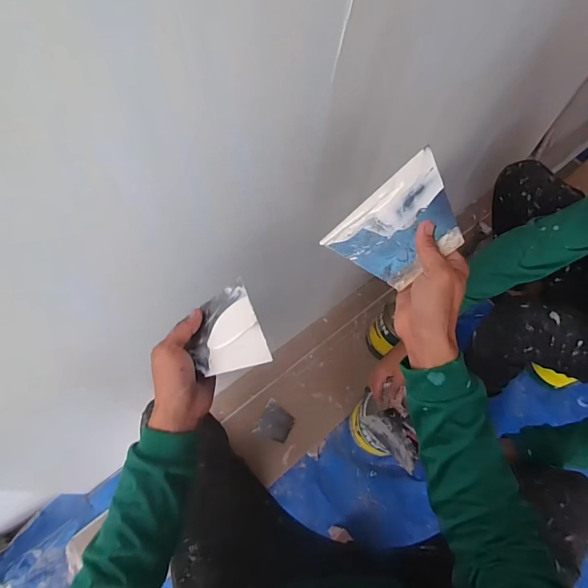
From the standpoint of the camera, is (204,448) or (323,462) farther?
(323,462)

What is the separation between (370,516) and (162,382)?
74.0 centimetres

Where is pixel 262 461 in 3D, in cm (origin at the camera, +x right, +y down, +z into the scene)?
(-8.8, 47.1, 103.8)

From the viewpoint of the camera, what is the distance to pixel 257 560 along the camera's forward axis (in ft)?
1.809

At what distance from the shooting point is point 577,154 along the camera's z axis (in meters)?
1.841

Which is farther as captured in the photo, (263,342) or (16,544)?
(16,544)

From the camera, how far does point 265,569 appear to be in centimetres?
55.1

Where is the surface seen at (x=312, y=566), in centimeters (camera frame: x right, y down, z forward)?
(2.9, 42.1, 57.2)

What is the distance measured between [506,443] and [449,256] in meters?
0.582

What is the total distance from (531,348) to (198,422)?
27.85 inches

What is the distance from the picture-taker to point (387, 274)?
15.59 inches

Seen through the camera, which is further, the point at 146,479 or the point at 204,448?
the point at 204,448

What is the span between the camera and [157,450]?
1.271ft

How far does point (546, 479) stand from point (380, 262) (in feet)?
1.666

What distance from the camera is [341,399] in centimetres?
115.0

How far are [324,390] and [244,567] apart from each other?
640 millimetres

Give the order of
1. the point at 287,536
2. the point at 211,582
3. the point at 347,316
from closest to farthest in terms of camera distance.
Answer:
the point at 211,582 < the point at 287,536 < the point at 347,316

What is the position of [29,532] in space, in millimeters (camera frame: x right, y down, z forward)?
(-647, 584, 906)

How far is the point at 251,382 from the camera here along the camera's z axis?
1134 mm

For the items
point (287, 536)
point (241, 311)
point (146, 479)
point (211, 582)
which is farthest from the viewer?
point (287, 536)

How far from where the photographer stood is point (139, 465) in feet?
1.233

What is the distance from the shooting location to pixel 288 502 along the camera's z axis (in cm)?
100.9

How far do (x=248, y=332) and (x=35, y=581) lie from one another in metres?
0.927
